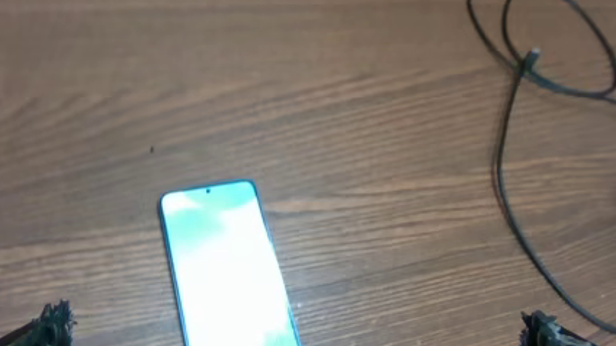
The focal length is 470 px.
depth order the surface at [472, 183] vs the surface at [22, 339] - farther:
The surface at [472, 183].
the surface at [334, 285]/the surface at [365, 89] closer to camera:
The surface at [334, 285].
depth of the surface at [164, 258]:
34.0 centimeters.
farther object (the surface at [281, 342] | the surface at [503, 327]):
The surface at [503, 327].
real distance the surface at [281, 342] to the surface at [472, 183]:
23.7 centimeters.
